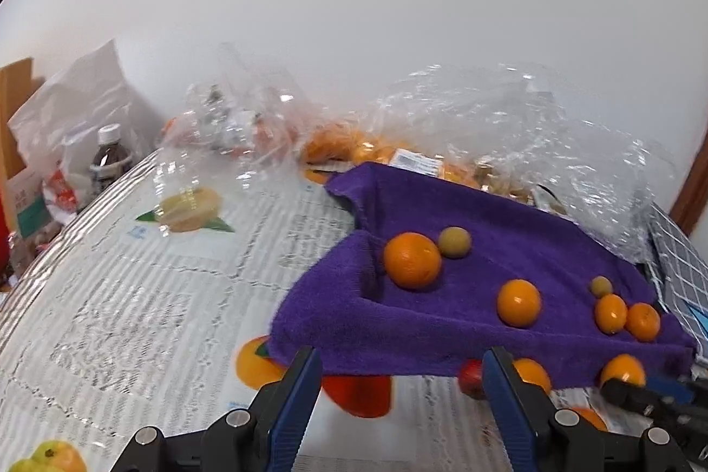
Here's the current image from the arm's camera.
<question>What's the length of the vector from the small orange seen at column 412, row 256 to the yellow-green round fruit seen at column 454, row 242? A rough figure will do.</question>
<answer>7 cm</answer>
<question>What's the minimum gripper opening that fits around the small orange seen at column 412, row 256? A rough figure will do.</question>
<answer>4 cm</answer>
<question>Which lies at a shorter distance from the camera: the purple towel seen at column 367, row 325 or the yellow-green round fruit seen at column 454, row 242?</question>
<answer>The purple towel</answer>
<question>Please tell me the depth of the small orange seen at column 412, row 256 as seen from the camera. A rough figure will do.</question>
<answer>22 cm</answer>
